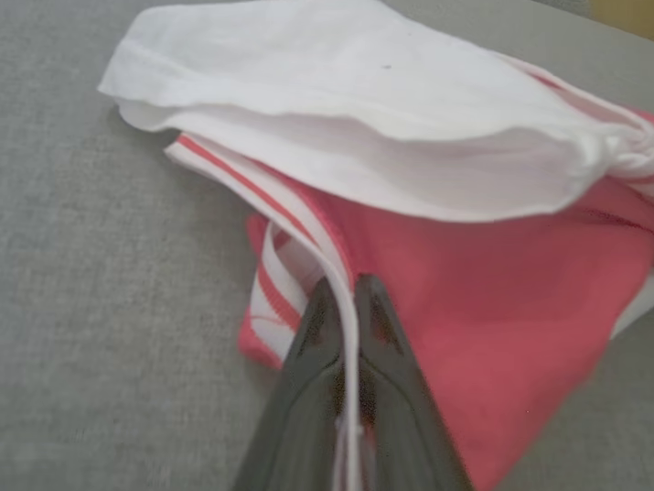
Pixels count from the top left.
What's the distance to the spot at pixel column 262, row 4 from the camera position? Report lengths in centimeters. Format: JSON
=> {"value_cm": 14.1}
Is the spot at pixel column 85, row 106 nearer the camera than the spot at pixel column 104, row 340 is? Format: JSON
=> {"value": false}
Camera distance of the spot at pixel column 634, row 256? Report lengths in centimeters. Format: JSON
=> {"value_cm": 11.6}
